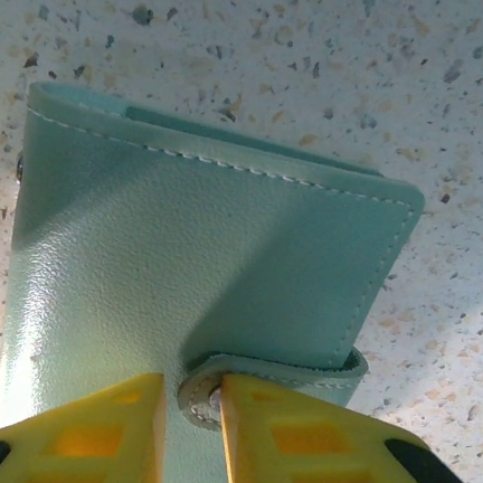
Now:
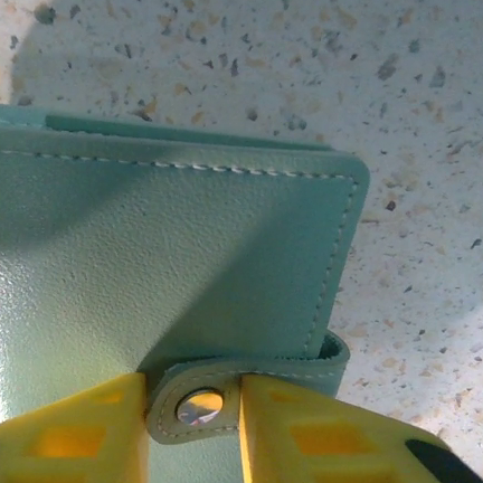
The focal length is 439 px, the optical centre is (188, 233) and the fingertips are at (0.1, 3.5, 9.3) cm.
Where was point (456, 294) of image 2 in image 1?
out of view
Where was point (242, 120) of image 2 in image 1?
[318, 118]
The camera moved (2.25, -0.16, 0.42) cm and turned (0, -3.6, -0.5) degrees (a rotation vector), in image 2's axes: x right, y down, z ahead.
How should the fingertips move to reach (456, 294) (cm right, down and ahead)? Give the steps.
Same point in image 1: out of view, so can't triangulate
Depth by eye ≈ 10.1 cm
Right of the camera = (x - centre x) × depth / focal length = (456 - 188) × 10.1 / 439 = 6.2 cm
Down from the camera = (y - centre y) × depth / focal length = (294 - 233) × 10.1 / 439 = 1.4 cm
From the fingertips = (right, down, depth) - fingertips = (6.2, 1.4, 10.1) - (0.1, 3.5, 9.3) = (6.1, -2.1, 0.8) cm
Between the fingers? no
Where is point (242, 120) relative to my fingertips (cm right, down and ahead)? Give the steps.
Same point in image 1: (318, 118)
Lens distortion: small
Without the rotation = (318, 118) rotated by (0, 3.6, 0.5) degrees = (350, 117)
Disparity in x = 350 - 242 = 108 px
Pixels from centre = 350 - 188 = 162 px
Depth = (focal length × move right - pixels from centre × move ahead) / disparity = (439 × 2.25 - 162 × 0.42) / 108 = (987.75 - 68.04) / 108 = 919.71 / 108 = 8.5 cm
Right of the camera = (x - centre x) × depth / focal length = (242 - 188) × 8.5 / 439 = 1.0 cm
Down from the camera = (y - centre y) × depth / focal length = (120 - 233) × 8.5 / 439 = -2.2 cm
From the fingertips = (right, down, depth) - fingertips = (1.0, -2.2, 8.5) - (0.1, 3.5, 9.3) = (0.9, -5.7, -0.8) cm
Between the fingers? no
